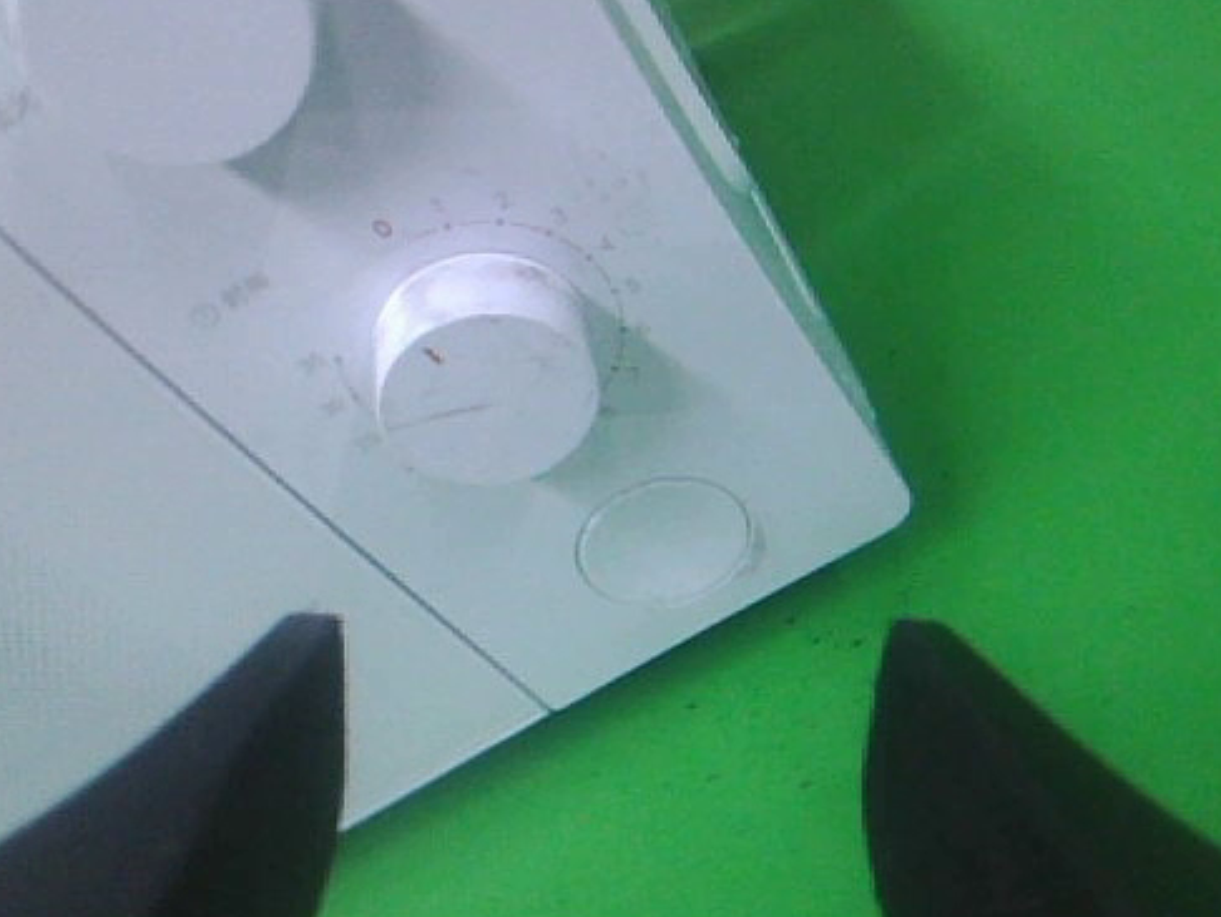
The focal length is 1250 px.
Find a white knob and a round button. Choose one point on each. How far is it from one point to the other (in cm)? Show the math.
White knob: at (486, 363), depth ~ 19.7 cm
Round button: at (669, 538), depth ~ 24.9 cm
Difference in the image plane ~ 4.6 cm
Depth difference = 24.9 - 19.7 = 5.2 cm
Distance = sqrt(difference in the image plane**2 + depth difference**2) = sqrt(4.6**2 + 5.2**2) = 6.9 cm
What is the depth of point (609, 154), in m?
0.20
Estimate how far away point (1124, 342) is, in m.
0.28
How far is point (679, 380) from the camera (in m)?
0.23
